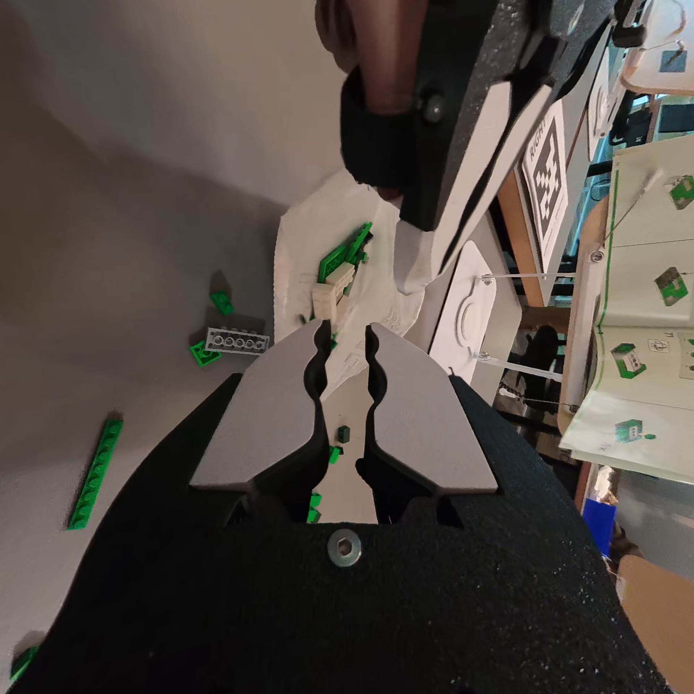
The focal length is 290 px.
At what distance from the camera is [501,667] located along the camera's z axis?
38mm

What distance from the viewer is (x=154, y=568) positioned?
1.84 inches

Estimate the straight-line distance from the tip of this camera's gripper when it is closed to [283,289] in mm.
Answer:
57

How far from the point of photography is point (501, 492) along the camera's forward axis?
0.062 metres

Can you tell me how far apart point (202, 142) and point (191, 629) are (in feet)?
0.785

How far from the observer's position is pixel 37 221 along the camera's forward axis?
0.475ft

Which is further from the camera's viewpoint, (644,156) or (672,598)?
(672,598)

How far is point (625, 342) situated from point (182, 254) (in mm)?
447

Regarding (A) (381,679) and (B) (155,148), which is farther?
(B) (155,148)

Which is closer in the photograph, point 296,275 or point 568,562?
point 568,562

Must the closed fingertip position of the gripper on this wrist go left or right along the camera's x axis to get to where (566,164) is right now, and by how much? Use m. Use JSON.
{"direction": "right", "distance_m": 0.473}

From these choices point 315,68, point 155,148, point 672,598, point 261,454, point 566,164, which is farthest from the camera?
point 672,598

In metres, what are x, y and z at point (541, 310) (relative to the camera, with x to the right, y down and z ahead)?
(1.748, -0.330, 2.620)

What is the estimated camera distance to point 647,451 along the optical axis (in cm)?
34.7

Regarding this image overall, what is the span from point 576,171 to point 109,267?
942 millimetres

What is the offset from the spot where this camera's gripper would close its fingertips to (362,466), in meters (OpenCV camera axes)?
(0.019, 0.153, 0.207)

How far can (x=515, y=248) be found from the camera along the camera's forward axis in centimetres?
54.8

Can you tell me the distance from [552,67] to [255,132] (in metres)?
0.189

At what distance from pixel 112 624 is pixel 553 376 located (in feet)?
1.655

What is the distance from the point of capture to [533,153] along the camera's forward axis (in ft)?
1.519

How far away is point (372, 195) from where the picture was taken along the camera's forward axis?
25.0 cm

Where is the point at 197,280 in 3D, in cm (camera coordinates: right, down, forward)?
(-10.2, -4.6, 19.9)

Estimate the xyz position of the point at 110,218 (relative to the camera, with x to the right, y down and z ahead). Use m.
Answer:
(-0.133, -0.072, 0.164)

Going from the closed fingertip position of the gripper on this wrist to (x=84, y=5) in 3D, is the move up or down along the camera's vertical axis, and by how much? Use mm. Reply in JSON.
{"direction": "up", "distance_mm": 160}

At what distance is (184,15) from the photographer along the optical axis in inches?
6.83

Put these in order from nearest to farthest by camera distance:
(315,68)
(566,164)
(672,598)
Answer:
1. (315,68)
2. (566,164)
3. (672,598)

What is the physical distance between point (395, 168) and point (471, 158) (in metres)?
0.024
